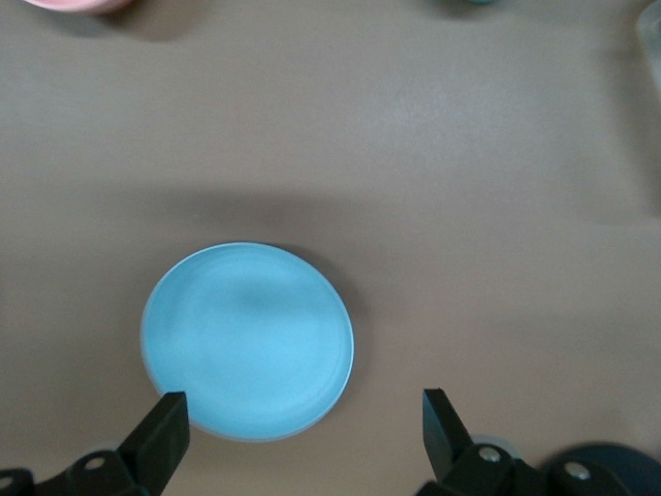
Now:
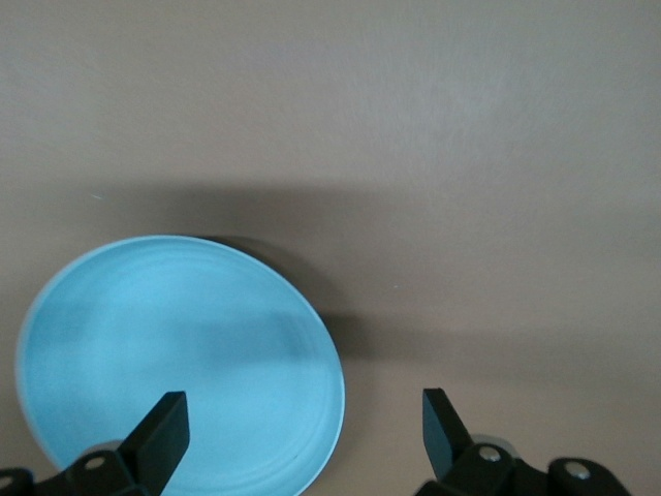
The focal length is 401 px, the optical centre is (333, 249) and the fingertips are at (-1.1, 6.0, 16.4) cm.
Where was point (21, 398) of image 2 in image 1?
[144, 356]
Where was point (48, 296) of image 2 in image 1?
[158, 290]
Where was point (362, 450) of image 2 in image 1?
[365, 387]
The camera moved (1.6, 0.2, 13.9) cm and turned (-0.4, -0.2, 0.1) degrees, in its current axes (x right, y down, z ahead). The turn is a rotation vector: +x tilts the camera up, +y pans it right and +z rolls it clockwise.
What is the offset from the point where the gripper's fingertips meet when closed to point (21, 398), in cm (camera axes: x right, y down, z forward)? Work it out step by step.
Match in image 1: (144, 356)
Lens distortion: small
Without the rotation = (144, 356) rotated by (0.4, 0.2, -0.1) degrees = (146, 353)
Shift in x = 146 - 21 = 125 px
Pixels from centre = 146 - 333 = -187 px
Depth = (focal length * move right - pixels from centre * move ahead) / shift = (401 * 1.6 - (-187) * 13.9) / 125 = (641.6 - (-2599.3)) / 125 = 3240.9 / 125 = 25.9 cm
Right of the camera: about -20.4 cm
Down from the camera: about 9.7 cm
From the fingertips = (right, down, depth) - fingertips = (-20.4, 9.7, 25.9) - (-1.1, 6.0, 16.4) = (-19.3, 3.7, 9.5) cm
Is that point where the fingertips would close? no
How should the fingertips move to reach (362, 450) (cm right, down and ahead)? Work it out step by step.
Match in image 1: (365, 387)
Lens distortion: small
Without the rotation = (365, 387) rotated by (0.4, 0.2, -0.1) degrees = (367, 384)
Shift in y = 384 - 450 = -66 px
Pixels from centre = 384 - 249 = 135 px
Depth = (focal length * move down - pixels from centre * move ahead) / shift = (401 * 0.2 - 135 * 13.9) / (-66) = (80.2 - 1876.5) / (-66) = -1796.3 / (-66) = 27.2 cm
Right of the camera = (x - centre x) * depth / focal length = (362 - 333) * 27.2 / 401 = 2.0 cm
Down from the camera = (y - centre y) * depth / focal length = (450 - 249) * 27.2 / 401 = 13.6 cm
From the fingertips = (right, down, depth) - fingertips = (2.0, 13.6, 27.2) - (-1.1, 6.0, 16.4) = (3.1, 7.6, 10.8) cm
Is that point where the fingertips would close? no
